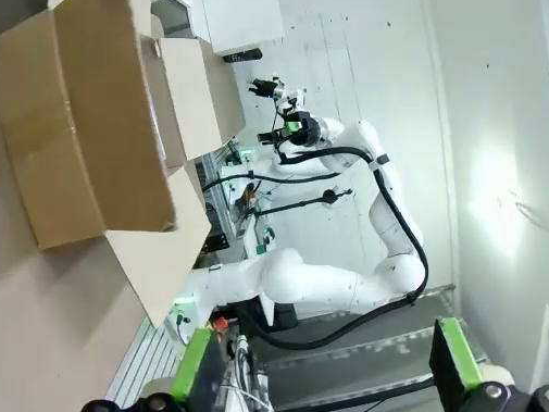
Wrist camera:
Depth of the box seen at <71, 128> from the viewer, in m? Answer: The box seen at <71, 128> is at a depth of 0.359 m.
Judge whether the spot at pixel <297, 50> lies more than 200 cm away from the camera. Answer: Yes
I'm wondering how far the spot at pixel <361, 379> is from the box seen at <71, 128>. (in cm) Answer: The spot at pixel <361, 379> lies at a distance from the box seen at <71, 128> of about 367.3 cm.
